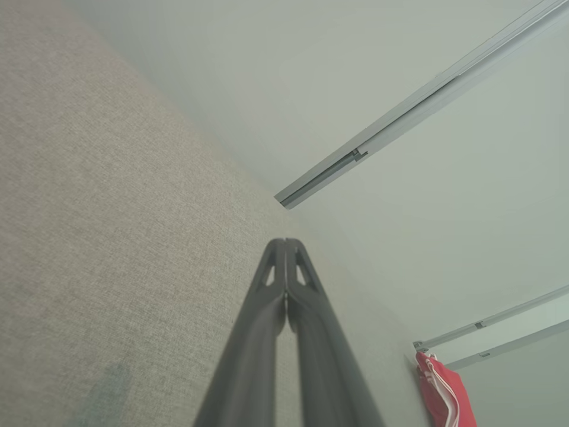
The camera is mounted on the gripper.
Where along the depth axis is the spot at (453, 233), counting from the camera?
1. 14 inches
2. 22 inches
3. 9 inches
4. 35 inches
4. 35 inches
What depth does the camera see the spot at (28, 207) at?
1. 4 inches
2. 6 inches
2. 6 inches
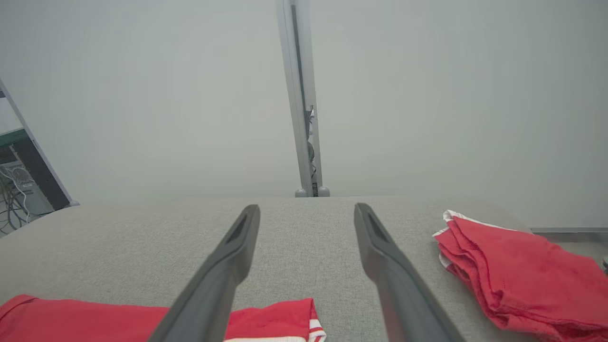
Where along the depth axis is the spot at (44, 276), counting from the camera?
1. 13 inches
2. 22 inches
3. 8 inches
1. 13 inches
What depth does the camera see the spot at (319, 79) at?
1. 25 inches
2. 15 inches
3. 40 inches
1. 25 inches
